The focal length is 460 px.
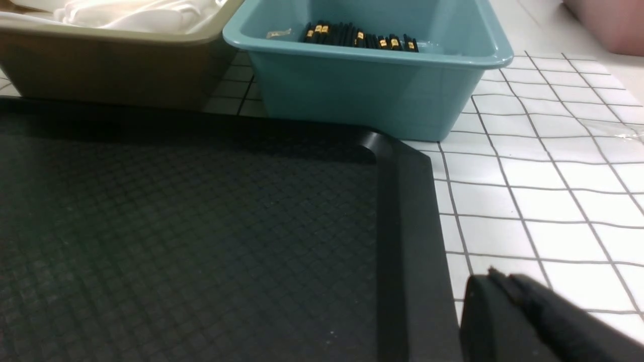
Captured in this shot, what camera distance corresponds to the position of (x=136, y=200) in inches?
13.14

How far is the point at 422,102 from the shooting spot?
38.5 centimetres

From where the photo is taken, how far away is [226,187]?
352mm

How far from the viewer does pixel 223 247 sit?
0.303 meters

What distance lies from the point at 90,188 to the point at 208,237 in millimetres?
106

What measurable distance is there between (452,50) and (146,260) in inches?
15.84

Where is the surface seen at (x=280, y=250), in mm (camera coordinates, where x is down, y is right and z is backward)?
(40, -34, -303)

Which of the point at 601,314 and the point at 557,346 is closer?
the point at 557,346

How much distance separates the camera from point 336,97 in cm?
39.1

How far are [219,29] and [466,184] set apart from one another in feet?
0.780

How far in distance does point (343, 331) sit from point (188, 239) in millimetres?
123

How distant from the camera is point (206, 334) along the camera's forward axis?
251 mm

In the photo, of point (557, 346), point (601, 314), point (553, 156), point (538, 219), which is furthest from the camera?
point (553, 156)

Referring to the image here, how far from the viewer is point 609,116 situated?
0.484 metres

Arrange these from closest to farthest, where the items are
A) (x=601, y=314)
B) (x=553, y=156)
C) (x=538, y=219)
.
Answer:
1. (x=601, y=314)
2. (x=538, y=219)
3. (x=553, y=156)

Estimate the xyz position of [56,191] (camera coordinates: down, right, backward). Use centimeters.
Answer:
(0.2, -20.1, -33.6)

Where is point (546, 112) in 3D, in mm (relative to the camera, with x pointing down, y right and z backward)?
(-81, 226, -483)

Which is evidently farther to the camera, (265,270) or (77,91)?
(77,91)

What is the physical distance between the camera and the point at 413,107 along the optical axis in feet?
1.282

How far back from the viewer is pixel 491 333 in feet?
0.288

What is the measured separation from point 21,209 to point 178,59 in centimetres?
15.9

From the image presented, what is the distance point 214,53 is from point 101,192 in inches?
5.88

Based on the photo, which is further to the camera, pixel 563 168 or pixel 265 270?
pixel 563 168
